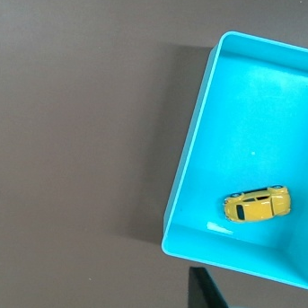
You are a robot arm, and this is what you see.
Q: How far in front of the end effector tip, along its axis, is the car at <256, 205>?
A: Roughly 371 mm ahead of the tips.
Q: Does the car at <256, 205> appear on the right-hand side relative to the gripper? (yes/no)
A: Yes
